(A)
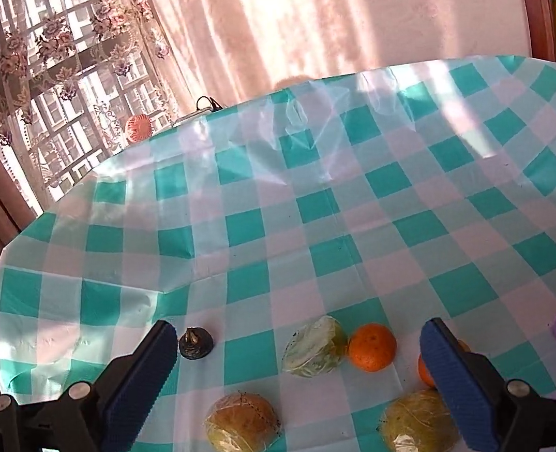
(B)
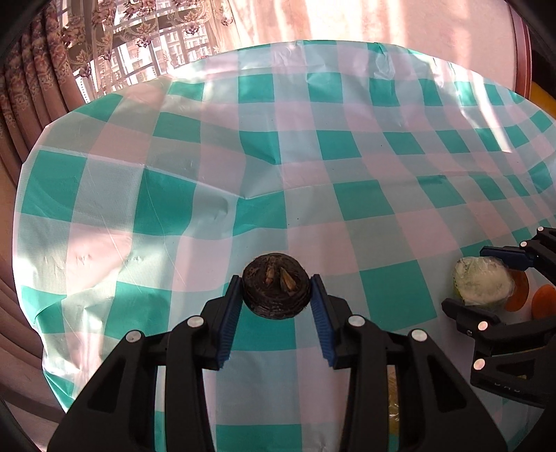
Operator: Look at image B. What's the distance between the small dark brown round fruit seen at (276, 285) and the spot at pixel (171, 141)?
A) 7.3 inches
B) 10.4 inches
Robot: A) 7.3 inches
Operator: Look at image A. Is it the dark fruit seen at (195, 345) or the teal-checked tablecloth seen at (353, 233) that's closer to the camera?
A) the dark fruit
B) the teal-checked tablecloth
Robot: A) the dark fruit
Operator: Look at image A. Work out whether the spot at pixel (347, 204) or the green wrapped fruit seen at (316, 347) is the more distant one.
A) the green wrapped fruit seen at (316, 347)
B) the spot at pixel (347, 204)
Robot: B) the spot at pixel (347, 204)
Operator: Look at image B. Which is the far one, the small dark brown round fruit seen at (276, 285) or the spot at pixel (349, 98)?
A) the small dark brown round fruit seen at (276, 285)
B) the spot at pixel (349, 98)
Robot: B) the spot at pixel (349, 98)
